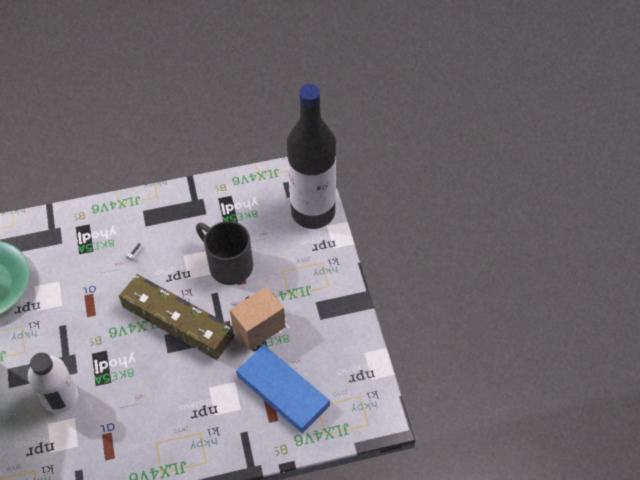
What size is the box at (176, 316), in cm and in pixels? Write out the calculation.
Real size ≈ 19.0 cm
Opposite edges: (125, 287), (227, 345)
Apparent size = √((227 − 125)² + (345 − 287)²) = 117 px
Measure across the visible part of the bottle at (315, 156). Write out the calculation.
Real size ≈ 7.2 cm
Opposite edges: (288, 156), (335, 156)
Apparent size = 335 − 288 = 47 px
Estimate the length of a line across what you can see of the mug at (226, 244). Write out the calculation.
Real size ≈ 10.1 cm
Opposite edges: (219, 222), (239, 282)
Apparent size = √((239 − 219)² + (282 − 222)²) = 63 px
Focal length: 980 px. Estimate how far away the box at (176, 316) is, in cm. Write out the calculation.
Depth = focal length × real size ÷ apparent size = 980 × 19.0 ÷ 117 = 159.1 cm
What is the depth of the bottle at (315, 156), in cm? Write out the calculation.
Depth = focal length × real size ÷ apparent size = 980 × 7.2 ÷ 47 = 150.1 cm
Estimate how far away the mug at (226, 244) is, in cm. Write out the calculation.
Depth = focal length × real size ÷ apparent size = 980 × 10.1 ÷ 63 = 157.1 cm
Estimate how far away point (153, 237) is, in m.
1.645
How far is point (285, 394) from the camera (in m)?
1.464
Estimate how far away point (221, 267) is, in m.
1.549
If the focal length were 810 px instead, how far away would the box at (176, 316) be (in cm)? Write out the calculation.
Depth = focal length × real size ÷ apparent size = 810 × 19.0 ÷ 117 = 131.5 cm
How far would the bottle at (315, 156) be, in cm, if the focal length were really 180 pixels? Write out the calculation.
Depth = focal length × real size ÷ apparent size = 180 × 7.2 ÷ 47 = 27.6 cm
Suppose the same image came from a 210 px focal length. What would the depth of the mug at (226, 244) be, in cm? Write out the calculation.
Depth = focal length × real size ÷ apparent size = 210 × 10.1 ÷ 63 = 33.7 cm
